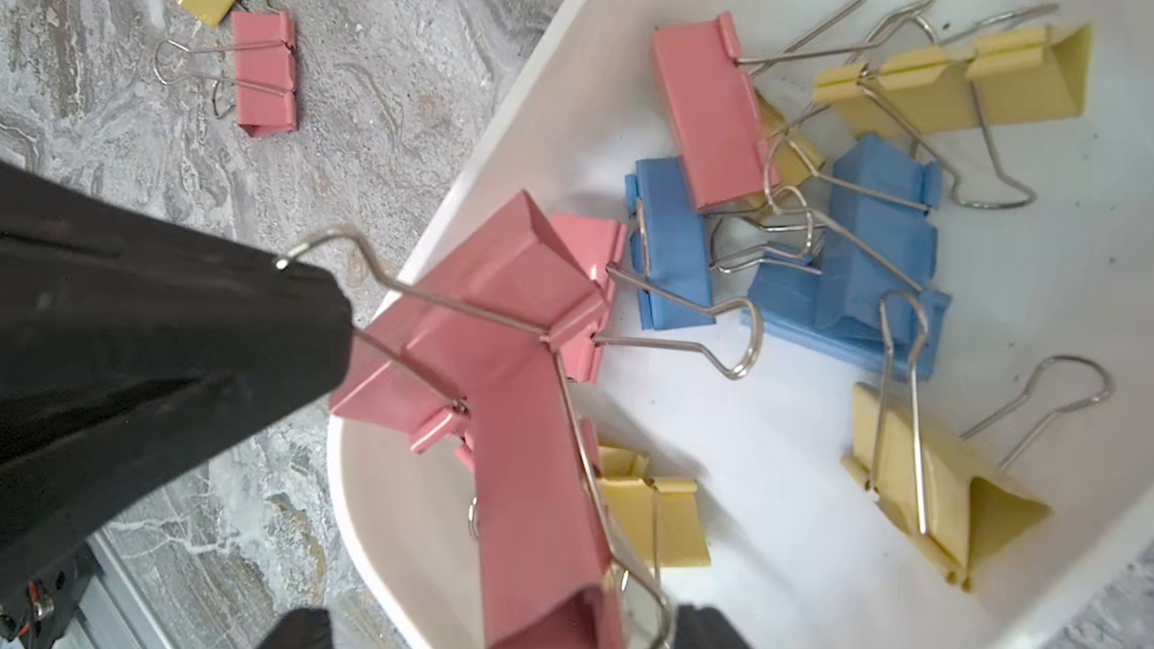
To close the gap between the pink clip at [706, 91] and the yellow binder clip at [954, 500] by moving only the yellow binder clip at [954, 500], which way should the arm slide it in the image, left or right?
left

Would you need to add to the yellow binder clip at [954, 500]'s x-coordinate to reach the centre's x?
no

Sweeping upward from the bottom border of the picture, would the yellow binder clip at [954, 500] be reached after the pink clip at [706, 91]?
no

